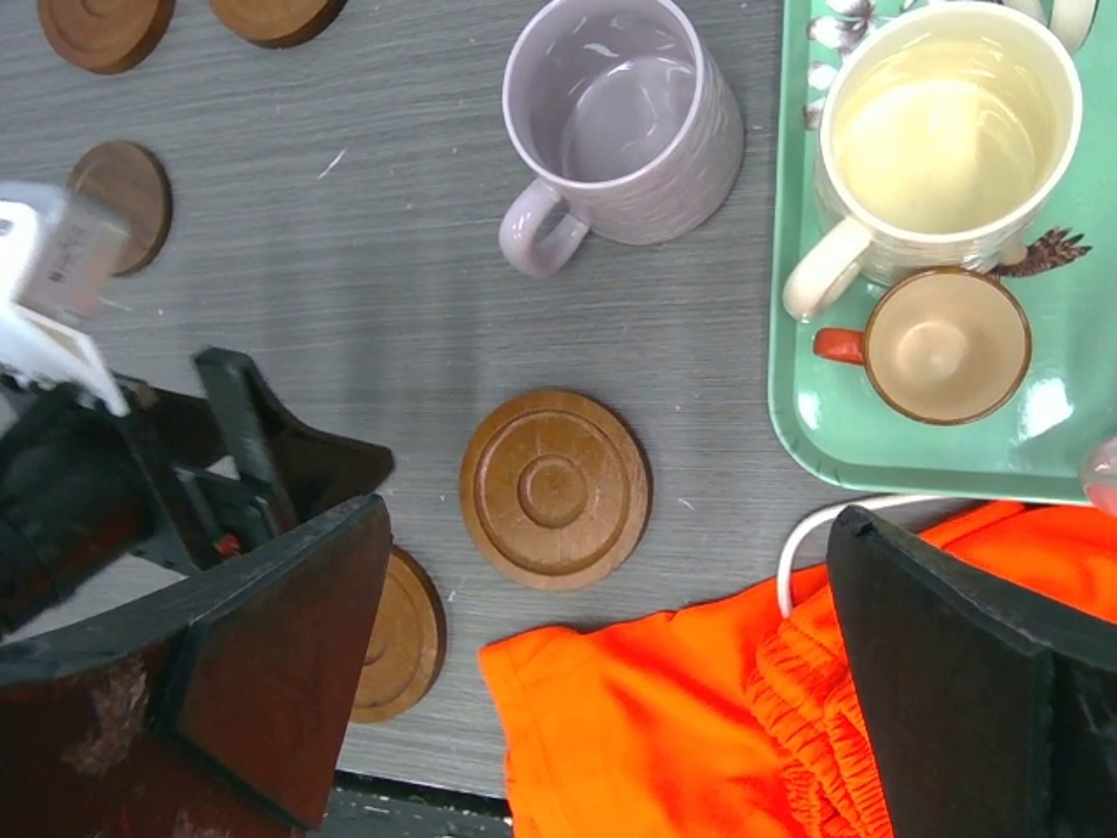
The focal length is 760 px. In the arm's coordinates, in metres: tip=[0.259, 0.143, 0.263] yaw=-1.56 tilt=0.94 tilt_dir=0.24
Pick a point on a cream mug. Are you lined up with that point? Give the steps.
Cream mug: at (950, 130)
Going straight down, the gripper lands at: (756, 477)
Gap right in the picture ≈ 0.095 m
Gap up in the picture ≈ 0.165 m
Picture right, in the arm's axes = (cos(yaw), sin(yaw)) = (cos(-1.56), sin(-1.56)) = (0.011, -1.000)
Picture up, in the arm's axes = (-sin(yaw), cos(yaw)) = (1.000, 0.011)
Move = gap right × picture right + gap up × picture up = 0.095 × (0.011, -1.000) + 0.165 × (1.000, 0.011) = (0.166, -0.093) m
Target = tip + move = (0.259, 0.143) + (0.166, -0.093) = (0.425, 0.050) m
Distance to move = √(0.166² + (-0.093)²) = 0.190 m
Lined up (within 0.02 m)? 0.190 ≥ 0.02, so no
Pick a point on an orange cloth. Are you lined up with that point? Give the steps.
Orange cloth: at (681, 720)
Going straight down, the gripper lands at: (756, 477)
Gap right in the picture ≈ -0.037 m
Gap up in the picture ≈ -0.123 m
Picture right, in the arm's axes = (cos(yaw), sin(yaw)) = (cos(-1.56), sin(-1.56)) = (0.011, -1.000)
Picture up, in the arm's axes = (-sin(yaw), cos(yaw)) = (1.000, 0.011)
Move = gap right × picture right + gap up × picture up = -0.037 × (0.011, -1.000) + (-0.123) × (1.000, 0.011) = (-0.123, 0.036) m
Target = tip + move = (0.259, 0.143) + (-0.123, 0.036) = (0.136, 0.179) m
Distance to move = √((-0.123)² + 0.036²) = 0.128 m
Lined up (within 0.02 m)? 0.128 ≥ 0.02, so no
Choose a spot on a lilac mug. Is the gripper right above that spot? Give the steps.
Lilac mug: at (620, 103)
Going straight down, the gripper lands at: (756, 477)
Gap right in the picture ≈ -0.067 m
Gap up in the picture ≈ 0.200 m
Picture right, in the arm's axes = (cos(yaw), sin(yaw)) = (cos(-1.56), sin(-1.56)) = (0.011, -1.000)
Picture up, in the arm's axes = (-sin(yaw), cos(yaw)) = (1.000, 0.011)
Move = gap right × picture right + gap up × picture up = -0.067 × (0.011, -1.000) + 0.200 × (1.000, 0.011) = (0.199, 0.069) m
Target = tip + move = (0.259, 0.143) + (0.199, 0.069) = (0.458, 0.212) m
Distance to move = √(0.199² + 0.069²) = 0.211 m
Lined up (within 0.02 m)? 0.211 ≥ 0.02, so no
